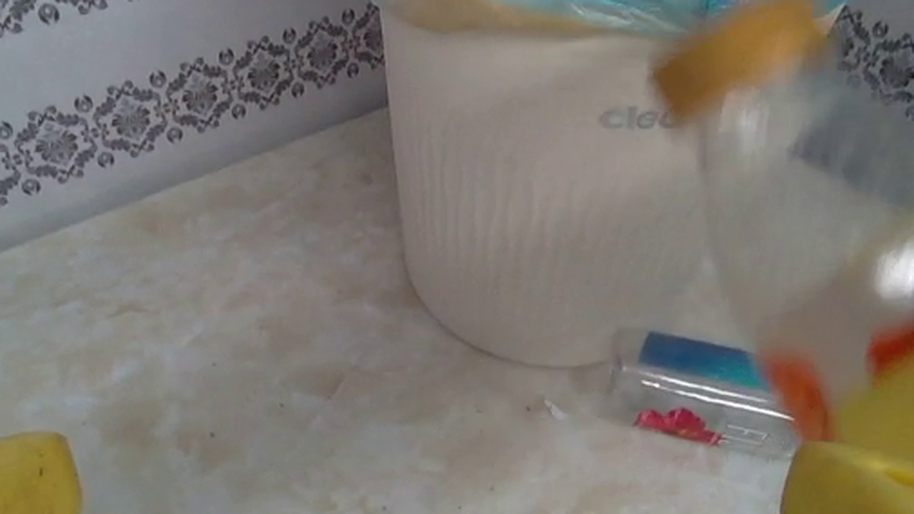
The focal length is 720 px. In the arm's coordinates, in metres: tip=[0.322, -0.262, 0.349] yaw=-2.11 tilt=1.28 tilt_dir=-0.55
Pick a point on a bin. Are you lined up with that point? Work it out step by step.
Bin: at (527, 190)
Spot straight below the gripper: below the picture
Gap right in the picture: about 0.057 m
Gap up in the picture: about 0.234 m
Picture right, in the arm's axes = (cos(yaw), sin(yaw)) = (cos(-2.11), sin(-2.11)) = (-0.513, -0.858)
Picture up, in the arm's axes = (-sin(yaw), cos(yaw)) = (0.858, -0.513)
Move = gap right * picture right + gap up * picture up = 0.057 * (-0.513, -0.858) + 0.234 * (0.858, -0.513) = (0.172, -0.169) m
Goal = tip + move = (0.322, -0.262) + (0.172, -0.169) = (0.494, -0.431) m
Length of the move = sqrt(0.172^2 + (-0.169)^2) = 0.241 m
Lined up (within 0.02 m)? 0.241 >= 0.02, so no
